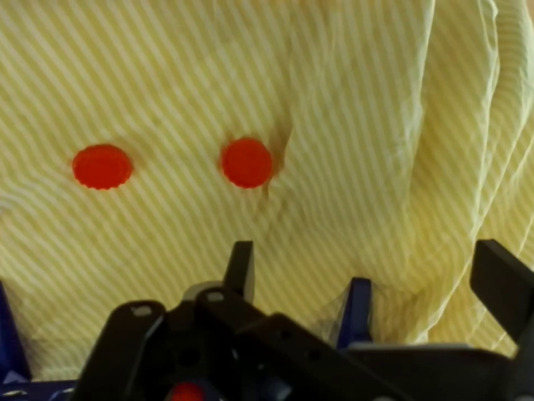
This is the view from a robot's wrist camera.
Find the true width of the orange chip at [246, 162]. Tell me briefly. Just about 1.2 inches.
